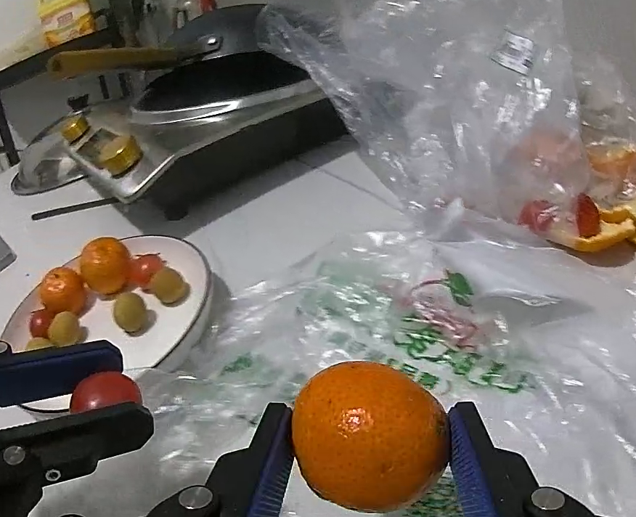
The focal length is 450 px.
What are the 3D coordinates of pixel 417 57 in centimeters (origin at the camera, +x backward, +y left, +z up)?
(-31.8, -7.3, 15.8)

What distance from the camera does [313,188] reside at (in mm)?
452

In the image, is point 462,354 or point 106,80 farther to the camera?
point 106,80

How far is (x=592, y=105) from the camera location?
33.3cm

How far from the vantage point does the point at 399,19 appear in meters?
0.304

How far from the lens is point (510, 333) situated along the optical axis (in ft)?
0.717

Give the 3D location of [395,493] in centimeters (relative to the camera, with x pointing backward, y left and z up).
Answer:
(-9.5, -1.8, -5.6)

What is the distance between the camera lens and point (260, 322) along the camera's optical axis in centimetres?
28.9

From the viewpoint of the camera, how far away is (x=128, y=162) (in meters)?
0.377

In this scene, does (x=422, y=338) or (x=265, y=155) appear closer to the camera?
(x=422, y=338)

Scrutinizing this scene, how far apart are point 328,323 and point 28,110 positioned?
1.315 meters

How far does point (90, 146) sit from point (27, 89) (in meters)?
0.926

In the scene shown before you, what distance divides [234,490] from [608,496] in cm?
18.2

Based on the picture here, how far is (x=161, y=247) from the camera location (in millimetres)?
345

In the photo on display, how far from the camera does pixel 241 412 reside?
24.1 cm

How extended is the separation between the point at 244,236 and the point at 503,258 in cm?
23.2

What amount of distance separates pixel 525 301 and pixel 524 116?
0.161 m

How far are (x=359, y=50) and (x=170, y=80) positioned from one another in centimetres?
31.4

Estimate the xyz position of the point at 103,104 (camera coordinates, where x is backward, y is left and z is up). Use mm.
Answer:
(-704, 388, 279)

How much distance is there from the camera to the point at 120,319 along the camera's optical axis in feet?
0.933

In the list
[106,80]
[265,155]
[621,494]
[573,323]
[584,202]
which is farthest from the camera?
[106,80]

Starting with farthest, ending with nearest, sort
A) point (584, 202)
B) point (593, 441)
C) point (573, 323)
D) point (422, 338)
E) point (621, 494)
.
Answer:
point (584, 202)
point (422, 338)
point (573, 323)
point (593, 441)
point (621, 494)

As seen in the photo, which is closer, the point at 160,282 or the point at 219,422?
the point at 219,422
